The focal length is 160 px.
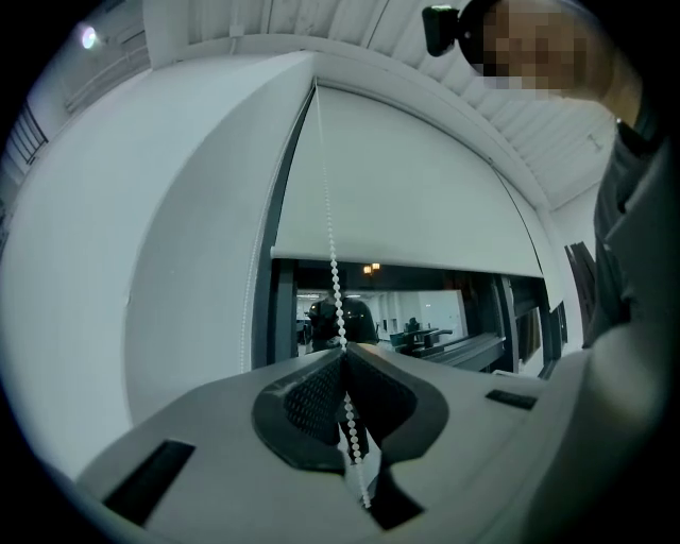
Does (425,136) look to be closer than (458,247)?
No

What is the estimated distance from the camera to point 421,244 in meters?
0.345

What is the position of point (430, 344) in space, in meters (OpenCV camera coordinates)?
(0.278, 0.227, 0.430)

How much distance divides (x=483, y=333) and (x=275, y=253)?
84.8 cm

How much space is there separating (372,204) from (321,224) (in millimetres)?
137

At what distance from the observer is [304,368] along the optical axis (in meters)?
0.074

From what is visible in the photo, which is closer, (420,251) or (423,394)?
(423,394)

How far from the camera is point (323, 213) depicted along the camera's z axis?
11.96 inches

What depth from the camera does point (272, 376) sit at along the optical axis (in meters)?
0.063

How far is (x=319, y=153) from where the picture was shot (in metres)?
0.366

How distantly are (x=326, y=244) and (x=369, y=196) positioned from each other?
175 mm

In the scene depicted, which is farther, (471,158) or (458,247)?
(471,158)

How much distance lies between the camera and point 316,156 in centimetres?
35.8

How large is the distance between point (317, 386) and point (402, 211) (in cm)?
39.3

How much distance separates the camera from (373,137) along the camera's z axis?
0.473 meters

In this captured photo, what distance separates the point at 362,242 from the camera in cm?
30.4

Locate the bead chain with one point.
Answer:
(328, 214)

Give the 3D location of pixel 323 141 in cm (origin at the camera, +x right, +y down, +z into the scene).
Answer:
(-4.9, -37.8, 39.0)
